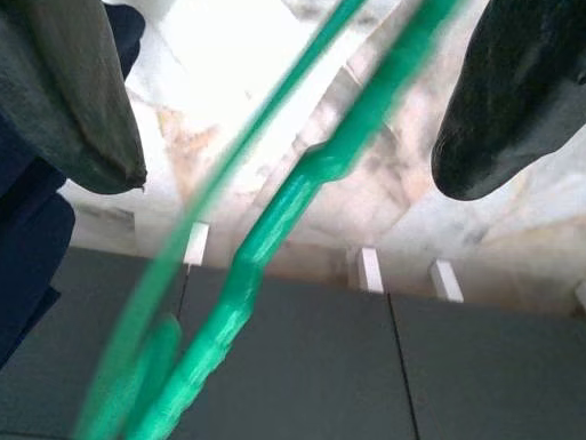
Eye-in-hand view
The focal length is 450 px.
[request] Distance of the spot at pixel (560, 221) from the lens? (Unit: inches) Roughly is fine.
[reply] Roughly 42 in.
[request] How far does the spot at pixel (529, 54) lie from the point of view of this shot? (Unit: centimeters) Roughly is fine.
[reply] Roughly 7 cm.
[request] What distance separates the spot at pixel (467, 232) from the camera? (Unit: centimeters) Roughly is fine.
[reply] Roughly 108 cm.
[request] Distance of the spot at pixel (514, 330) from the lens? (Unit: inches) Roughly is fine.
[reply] Roughly 35 in.
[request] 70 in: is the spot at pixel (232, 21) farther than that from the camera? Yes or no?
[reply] No.
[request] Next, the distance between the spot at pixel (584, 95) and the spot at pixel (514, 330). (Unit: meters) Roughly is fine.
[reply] Roughly 0.93 m.
